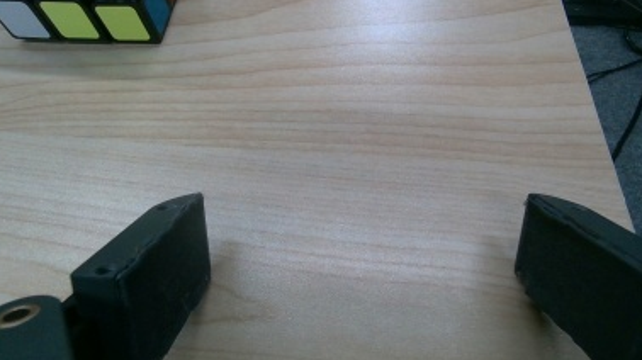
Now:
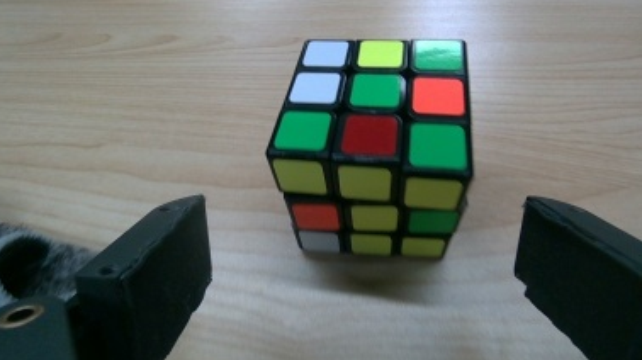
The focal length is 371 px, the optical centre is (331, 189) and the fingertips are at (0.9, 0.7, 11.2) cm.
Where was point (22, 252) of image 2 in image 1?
out of view
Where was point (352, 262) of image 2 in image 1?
[71, 50]
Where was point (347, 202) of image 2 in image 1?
out of view
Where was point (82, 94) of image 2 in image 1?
out of view
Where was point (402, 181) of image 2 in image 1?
out of view
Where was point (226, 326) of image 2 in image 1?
out of view
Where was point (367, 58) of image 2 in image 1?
out of view
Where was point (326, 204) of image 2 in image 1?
out of view
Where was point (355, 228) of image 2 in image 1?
out of view
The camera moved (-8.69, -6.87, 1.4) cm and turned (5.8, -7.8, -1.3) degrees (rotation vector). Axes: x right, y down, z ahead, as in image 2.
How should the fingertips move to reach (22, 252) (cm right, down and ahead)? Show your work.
Same point in image 1: out of view, so can't triangulate
Depth ≈ 12.0 cm
Right of the camera = (x - centre x) · depth / focal length = (22 - 331) · 12.0 / 371 = -10.0 cm
Down from the camera = (y - centre y) · depth / focal length = (252 - 189) · 12.0 / 371 = 2.0 cm
Offset = (right, down, depth) - fingertips = (-10.0, 2.0, 12.0) - (0.9, 0.7, 11.2) = (-10.9, 1.3, 0.8) cm
Would closing now pinch that exact spot? no
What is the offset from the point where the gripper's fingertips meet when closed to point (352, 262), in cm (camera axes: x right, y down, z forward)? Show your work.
Same point in image 1: (71, 50)
Lens distortion: small
With the camera's turn undone = (71, 50) rotated by (-5.8, 7.8, 1.3) degrees = (149, 96)
Shift in x = 149 - 352 = -203 px
Pixels from centre = 149 - 331 = -182 px
Depth = (focal length · move right - pixels from centre · move ahead) / shift = (371 · (-8.69) - (-182) · 1.4) / (-203) = (-3223.99 - (-254.8)) / (-203) = -2969.19 / (-203) = 14.6 cm
Right of the camera = (x - centre x) · depth / focal length = (352 - 331) · 14.6 / 371 = 0.8 cm
Down from the camera = (y - centre y) · depth / focal length = (262 - 189) · 14.6 / 371 = 2.9 cm
Offset = (right, down, depth) - fingertips = (0.8, 2.9, 14.6) - (0.9, 0.7, 11.2) = (-0.1, 2.2, 3.4) cm
Would closing now pinch that exact spot? no
